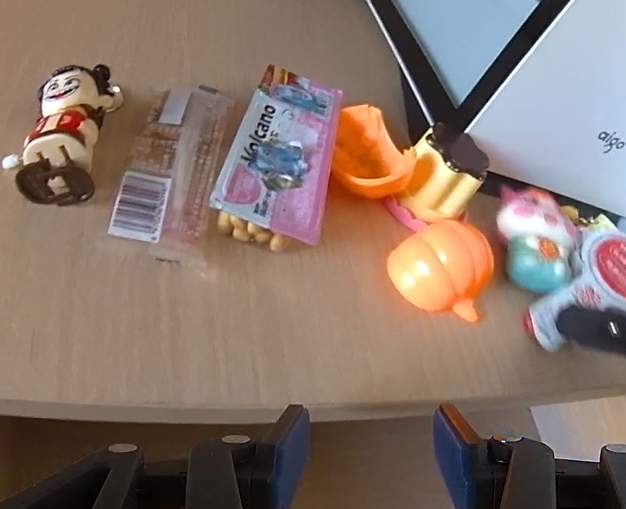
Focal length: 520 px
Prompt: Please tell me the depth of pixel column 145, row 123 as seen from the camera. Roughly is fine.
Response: Its depth is about 23cm.

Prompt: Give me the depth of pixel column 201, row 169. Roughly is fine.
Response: Looks like 22cm.

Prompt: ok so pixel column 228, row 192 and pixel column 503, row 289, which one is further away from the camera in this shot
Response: Looks like pixel column 503, row 289.

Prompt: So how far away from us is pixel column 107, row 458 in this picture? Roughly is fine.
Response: That's 9cm.

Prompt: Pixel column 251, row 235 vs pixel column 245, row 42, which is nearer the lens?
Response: Pixel column 251, row 235, it seems.

